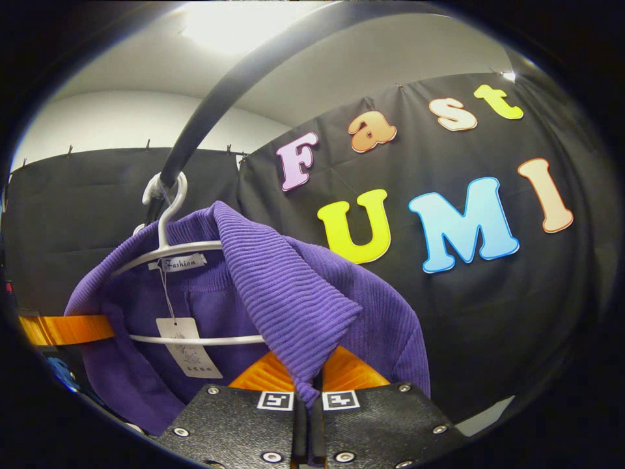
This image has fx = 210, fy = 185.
1. Not the pixel distance, the real one: how far is the spot at pixel (338, 99) from the spot at pixel (314, 171)? Use a full sentence.
The estimated distance from the spot at pixel (314, 171) to the spot at pixel (338, 99) is 244.9 cm.
2. Say the depth of the spot at pixel (223, 148). Use a full sentence.
The spot at pixel (223, 148) lies at roughly 149.1 cm from the camera.
3. checking depth order, the spot at pixel (172, 232) or the spot at pixel (478, 204) nearer the camera? Use a full sentence.
Comparing how far the spot at pixel (172, 232) and the spot at pixel (478, 204) are from the camera, the nearer is the spot at pixel (172, 232).
4. Between the spot at pixel (338, 99) and the spot at pixel (441, 363), which is further from where the shot was taken? Use a full sentence.
Between the spot at pixel (441, 363) and the spot at pixel (338, 99), the one lying at greater depth is the spot at pixel (338, 99).
5. What's the range from the camera to the spot at pixel (216, 141)? Use a full sentence.
The distance from the camera to the spot at pixel (216, 141) comes out to 172.3 cm.
